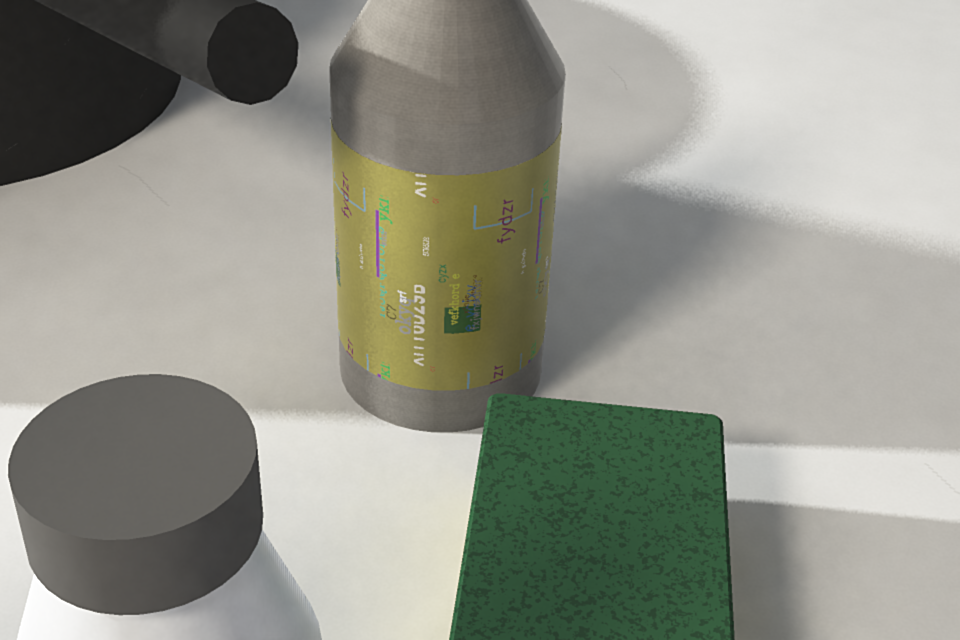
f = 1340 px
depth from camera for the surface at <60, 479>
Measure in cm. A rough figure will do. -> 16
What's the camera's distance to the surface at <599, 611>? Measure in cm. A rough figure will do. -> 27
What's the distance from my viewpoint to the surface at <343, 29>? Measure in cm. A rough figure will do. -> 56
Let me know whether the surface at <263, 465> is farther from the camera than 17 cm. (yes/no) -> yes
